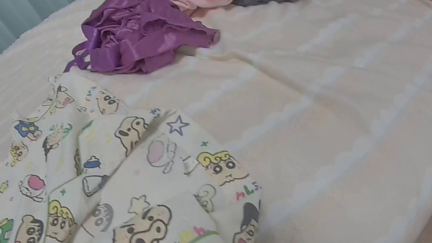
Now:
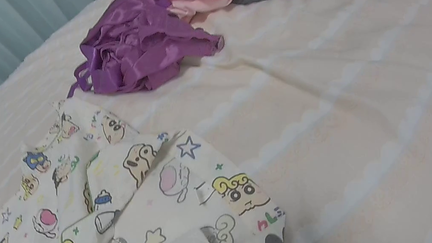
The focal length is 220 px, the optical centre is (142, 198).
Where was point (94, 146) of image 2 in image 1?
[87, 117]
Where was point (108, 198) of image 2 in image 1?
[97, 163]
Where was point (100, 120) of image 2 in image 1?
[96, 95]
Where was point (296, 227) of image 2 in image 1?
[271, 201]
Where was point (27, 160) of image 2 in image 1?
[18, 127]
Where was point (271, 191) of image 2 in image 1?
[250, 167]
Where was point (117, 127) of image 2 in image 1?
[111, 101]
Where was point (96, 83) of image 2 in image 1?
[94, 61]
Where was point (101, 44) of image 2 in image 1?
[102, 25]
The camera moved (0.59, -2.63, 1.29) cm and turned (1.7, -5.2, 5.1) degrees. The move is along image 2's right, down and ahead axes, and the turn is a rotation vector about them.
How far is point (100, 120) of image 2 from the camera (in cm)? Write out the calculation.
In image 1: (96, 95)
Lens distortion: too large to triangulate
Depth ≈ 28.6 cm
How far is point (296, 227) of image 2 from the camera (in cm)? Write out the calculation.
In image 1: (271, 201)
Lens distortion: too large to triangulate
Depth ≈ 14.7 cm
